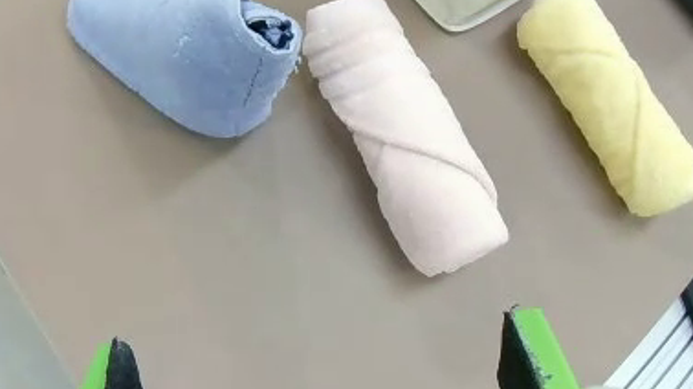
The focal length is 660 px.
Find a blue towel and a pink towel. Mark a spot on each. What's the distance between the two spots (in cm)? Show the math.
Blue towel: pixel (208, 54), depth ≈ 38.8 cm
Pink towel: pixel (437, 191), depth ≈ 45.5 cm
Gap across the image ≈ 17.8 cm
Depth gap = 45.5 - 38.8 = 6.7 cm
Distance = √(gap across the image² + depth gap²) = √(17.8² + 6.7²) = 19.0 cm
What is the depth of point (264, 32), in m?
0.358
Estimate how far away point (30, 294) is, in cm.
46.6
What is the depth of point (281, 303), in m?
0.490
